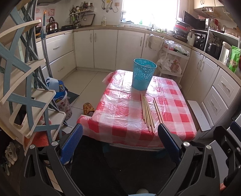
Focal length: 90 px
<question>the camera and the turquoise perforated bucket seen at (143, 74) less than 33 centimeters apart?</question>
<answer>No.</answer>
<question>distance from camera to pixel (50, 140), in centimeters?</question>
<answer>32.2 centimeters.</answer>
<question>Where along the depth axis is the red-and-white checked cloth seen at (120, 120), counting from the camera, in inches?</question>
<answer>14.3 inches.</answer>
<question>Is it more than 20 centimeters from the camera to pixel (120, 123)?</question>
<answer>Yes.</answer>
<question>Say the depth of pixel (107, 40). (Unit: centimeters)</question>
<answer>116.0 centimeters.</answer>
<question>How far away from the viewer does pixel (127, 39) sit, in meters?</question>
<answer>1.111 meters.</answer>
